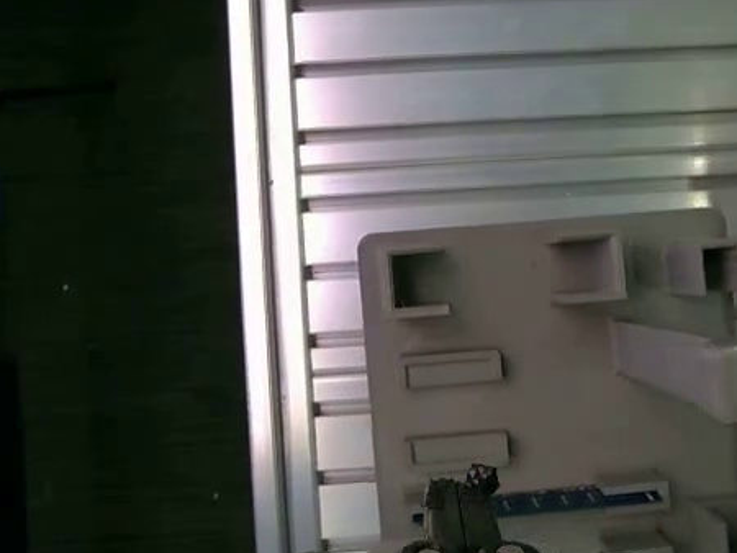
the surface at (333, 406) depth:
38.6 cm
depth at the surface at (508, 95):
37.7 cm
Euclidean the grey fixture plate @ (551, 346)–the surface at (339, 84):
19.7 cm
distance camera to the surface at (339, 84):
38.3 cm
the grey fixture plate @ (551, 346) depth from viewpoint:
36.9 cm
